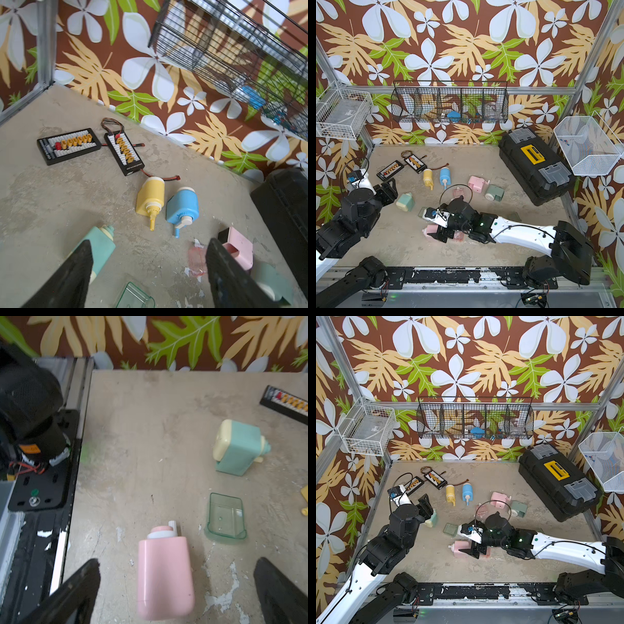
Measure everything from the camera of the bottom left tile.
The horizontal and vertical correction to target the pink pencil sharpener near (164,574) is 0.5 in left and 2.7 in down.
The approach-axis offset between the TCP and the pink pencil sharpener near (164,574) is 1.7 in.
